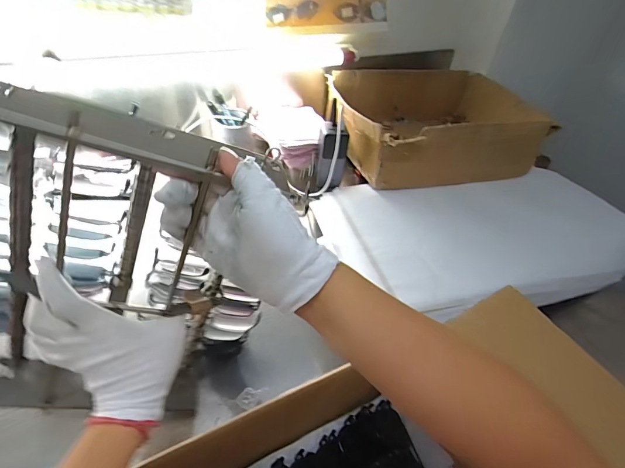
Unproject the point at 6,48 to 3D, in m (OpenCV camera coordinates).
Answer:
(-0.497, -0.302, 0.595)

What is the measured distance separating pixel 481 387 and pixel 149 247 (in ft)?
1.216

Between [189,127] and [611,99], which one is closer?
[189,127]

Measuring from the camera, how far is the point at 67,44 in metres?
0.622

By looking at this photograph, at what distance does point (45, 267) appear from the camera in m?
0.278

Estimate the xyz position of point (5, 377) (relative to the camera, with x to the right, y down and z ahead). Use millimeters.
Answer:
(-318, 149, 380)

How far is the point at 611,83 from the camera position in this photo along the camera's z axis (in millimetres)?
1080

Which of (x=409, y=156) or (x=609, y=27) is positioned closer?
(x=409, y=156)

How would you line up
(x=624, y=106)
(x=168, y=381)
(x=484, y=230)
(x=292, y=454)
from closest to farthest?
(x=168, y=381) < (x=292, y=454) < (x=484, y=230) < (x=624, y=106)

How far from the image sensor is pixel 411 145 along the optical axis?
717 millimetres

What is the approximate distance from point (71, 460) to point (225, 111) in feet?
2.289

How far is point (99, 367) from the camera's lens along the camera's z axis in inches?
11.64

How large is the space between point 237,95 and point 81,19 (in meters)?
0.339

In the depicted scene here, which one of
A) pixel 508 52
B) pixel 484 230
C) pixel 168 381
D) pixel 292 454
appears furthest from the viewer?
pixel 508 52

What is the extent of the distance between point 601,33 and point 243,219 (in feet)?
4.580

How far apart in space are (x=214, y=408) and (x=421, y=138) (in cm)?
62.9

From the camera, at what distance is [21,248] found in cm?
31.4

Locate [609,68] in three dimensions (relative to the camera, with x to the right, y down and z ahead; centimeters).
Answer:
(88.0, -49.0, 108.5)

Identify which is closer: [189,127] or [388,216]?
[388,216]

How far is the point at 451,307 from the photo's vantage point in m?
0.573

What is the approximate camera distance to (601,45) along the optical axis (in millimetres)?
1108

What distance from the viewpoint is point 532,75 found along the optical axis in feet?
4.396

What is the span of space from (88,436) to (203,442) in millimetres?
128
